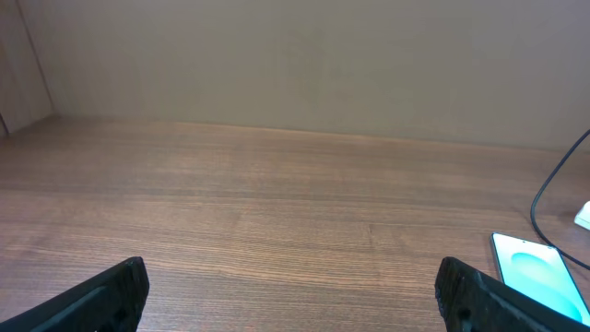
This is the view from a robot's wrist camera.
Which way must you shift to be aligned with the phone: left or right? right
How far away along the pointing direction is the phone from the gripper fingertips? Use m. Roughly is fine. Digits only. 0.17
